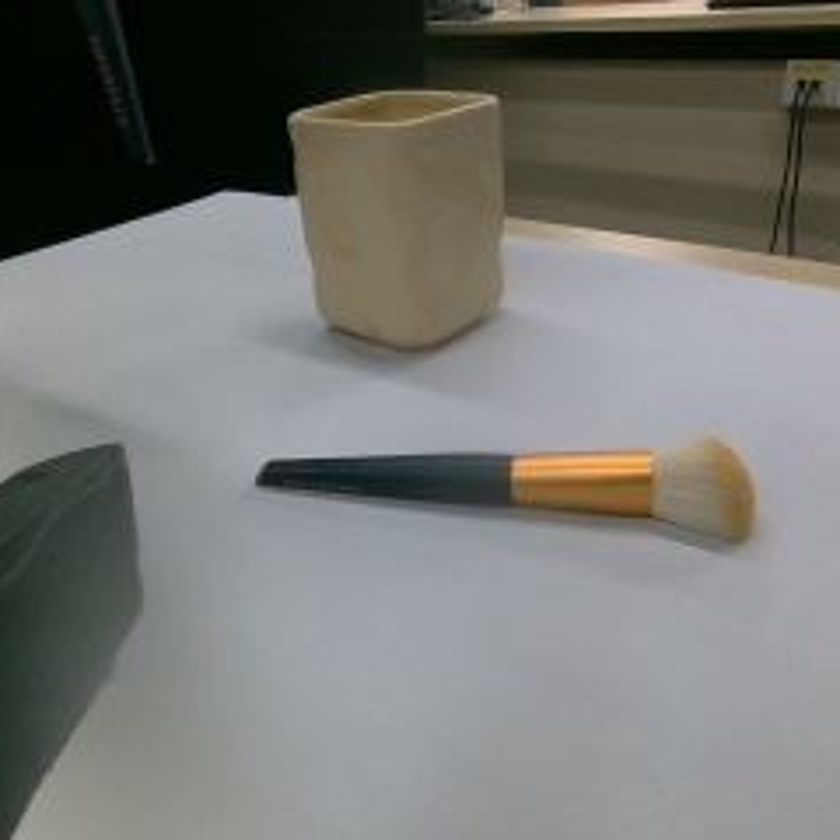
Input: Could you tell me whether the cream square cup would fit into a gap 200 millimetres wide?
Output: Yes.
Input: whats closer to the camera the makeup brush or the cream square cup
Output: The makeup brush.
